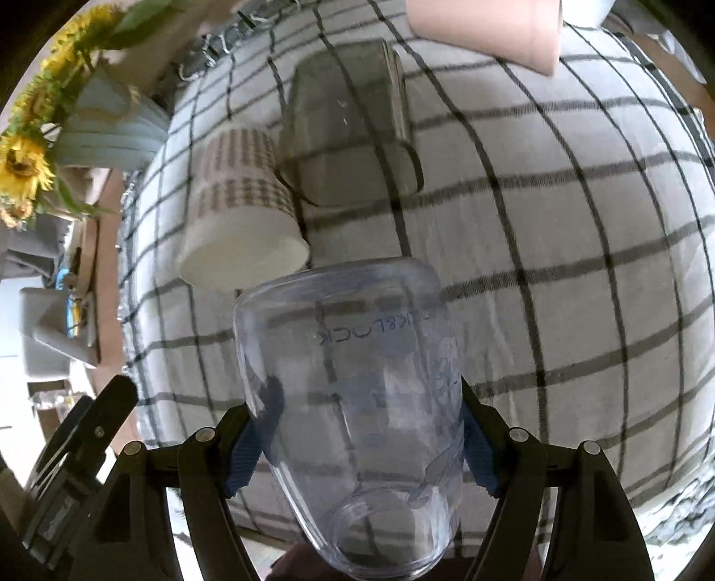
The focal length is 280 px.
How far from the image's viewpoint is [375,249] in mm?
150

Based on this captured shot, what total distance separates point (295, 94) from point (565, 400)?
0.220 meters

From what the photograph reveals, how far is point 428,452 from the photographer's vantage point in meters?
0.078

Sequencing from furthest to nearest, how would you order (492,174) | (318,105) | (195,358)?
1. (195,358)
2. (492,174)
3. (318,105)

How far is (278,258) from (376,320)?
8.9 centimetres

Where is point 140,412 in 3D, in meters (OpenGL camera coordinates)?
(-0.283, -0.135, -0.250)

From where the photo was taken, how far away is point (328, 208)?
0.525 feet

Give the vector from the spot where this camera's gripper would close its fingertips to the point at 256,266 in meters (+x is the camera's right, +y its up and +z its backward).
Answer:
(-0.060, 0.059, -0.016)

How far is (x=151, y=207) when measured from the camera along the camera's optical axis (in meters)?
0.240

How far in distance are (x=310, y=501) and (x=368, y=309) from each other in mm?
69

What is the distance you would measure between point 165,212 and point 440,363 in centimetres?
29.8

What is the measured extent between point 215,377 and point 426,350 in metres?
0.181

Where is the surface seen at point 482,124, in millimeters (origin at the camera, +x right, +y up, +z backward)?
(74, 111, -128)

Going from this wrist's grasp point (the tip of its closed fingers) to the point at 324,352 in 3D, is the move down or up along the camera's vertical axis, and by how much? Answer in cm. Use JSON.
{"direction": "up", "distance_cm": 2.4}

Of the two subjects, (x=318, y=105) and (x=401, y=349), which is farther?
(x=318, y=105)

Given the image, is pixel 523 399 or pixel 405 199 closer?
pixel 523 399

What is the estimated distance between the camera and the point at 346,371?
0.076 metres

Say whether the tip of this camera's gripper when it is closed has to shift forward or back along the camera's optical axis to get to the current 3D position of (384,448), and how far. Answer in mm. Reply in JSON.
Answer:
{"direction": "back", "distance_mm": 53}

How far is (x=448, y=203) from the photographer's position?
137mm

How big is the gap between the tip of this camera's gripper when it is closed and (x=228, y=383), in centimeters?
11.9

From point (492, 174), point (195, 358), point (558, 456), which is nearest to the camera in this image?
point (558, 456)

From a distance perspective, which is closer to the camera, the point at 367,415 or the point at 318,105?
the point at 367,415

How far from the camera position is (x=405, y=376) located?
0.077m

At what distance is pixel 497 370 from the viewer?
127 millimetres

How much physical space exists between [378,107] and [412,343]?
0.101 meters

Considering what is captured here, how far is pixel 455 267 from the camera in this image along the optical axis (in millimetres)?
135

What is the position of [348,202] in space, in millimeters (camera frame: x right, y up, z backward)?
(-7, 62, -155)
